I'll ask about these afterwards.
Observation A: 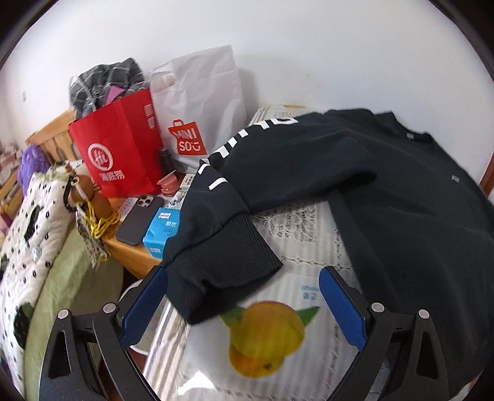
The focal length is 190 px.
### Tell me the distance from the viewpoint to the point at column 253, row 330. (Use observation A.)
0.122 m

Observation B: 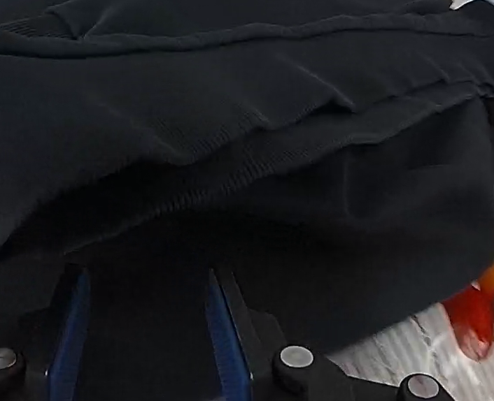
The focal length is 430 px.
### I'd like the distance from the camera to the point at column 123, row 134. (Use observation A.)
0.336 m

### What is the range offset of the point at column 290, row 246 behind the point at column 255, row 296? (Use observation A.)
0.030 m

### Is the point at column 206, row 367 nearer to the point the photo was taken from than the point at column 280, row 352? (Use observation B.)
no

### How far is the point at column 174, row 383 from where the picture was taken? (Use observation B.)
0.136 m

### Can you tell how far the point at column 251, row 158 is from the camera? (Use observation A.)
0.258 m

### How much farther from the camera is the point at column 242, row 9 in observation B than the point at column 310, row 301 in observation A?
0.089 m

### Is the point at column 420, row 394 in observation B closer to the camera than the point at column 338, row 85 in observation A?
yes

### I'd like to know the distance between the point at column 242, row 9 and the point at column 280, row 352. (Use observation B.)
0.197 m

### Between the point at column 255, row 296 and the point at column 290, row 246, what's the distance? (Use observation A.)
0.057 m

